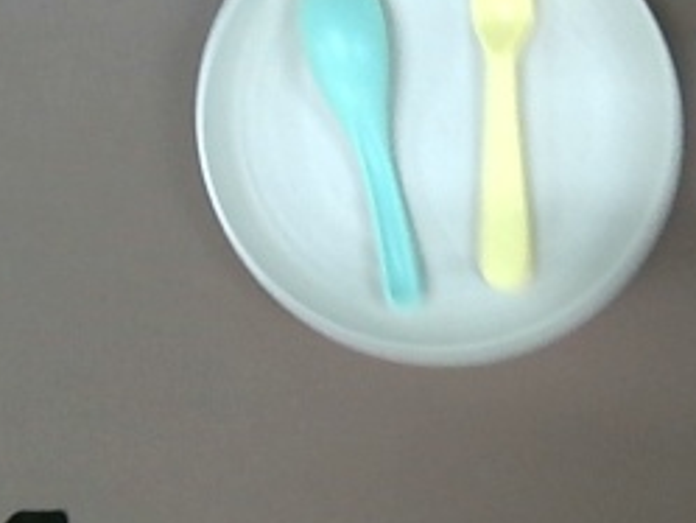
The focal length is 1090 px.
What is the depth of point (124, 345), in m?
0.489
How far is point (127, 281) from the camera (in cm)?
48.3
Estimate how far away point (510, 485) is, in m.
0.494
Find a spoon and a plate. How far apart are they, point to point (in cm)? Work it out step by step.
Spoon: at (339, 9), depth ≈ 44.1 cm
Plate: at (599, 79), depth ≈ 45.4 cm
Difference across the image ≈ 11.1 cm
Depth difference = 45.4 - 44.1 = 1.3 cm
Total distance = √(difference across the image² + depth difference²) = √(11.1² + 1.3²) = 11.2 cm
